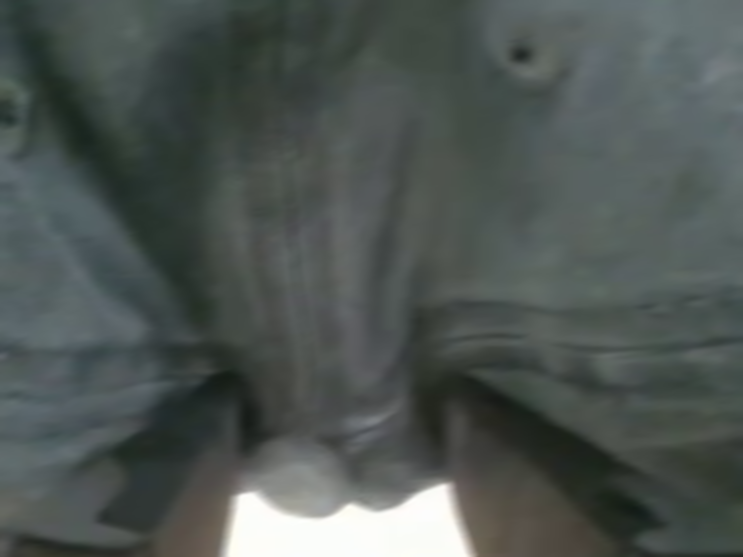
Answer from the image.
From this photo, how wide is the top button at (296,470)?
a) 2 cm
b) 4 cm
a
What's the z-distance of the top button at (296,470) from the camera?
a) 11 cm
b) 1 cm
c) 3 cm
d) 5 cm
a
